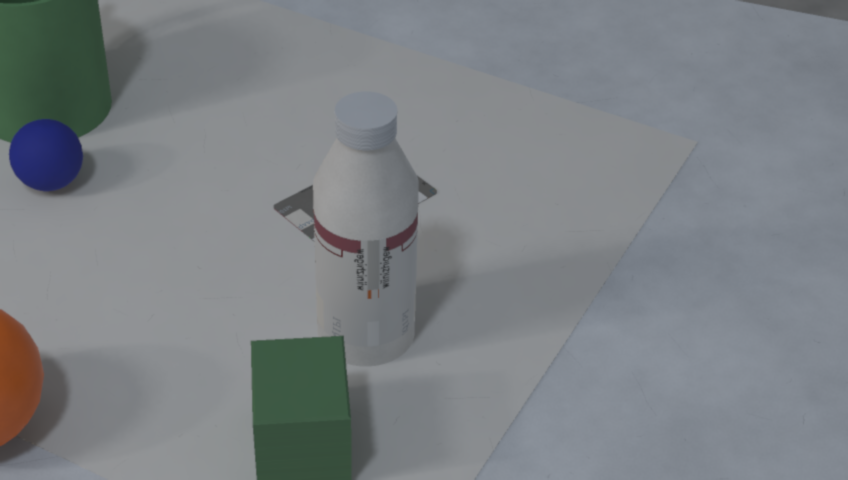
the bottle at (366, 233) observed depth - 74.1 centimeters
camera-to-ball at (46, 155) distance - 87.6 centimeters
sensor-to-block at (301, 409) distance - 71.3 centimeters
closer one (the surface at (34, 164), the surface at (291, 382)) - the surface at (291, 382)
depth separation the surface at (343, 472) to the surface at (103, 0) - 32.9 centimeters
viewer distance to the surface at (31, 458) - 75.1 centimeters
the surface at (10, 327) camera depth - 73.2 centimeters
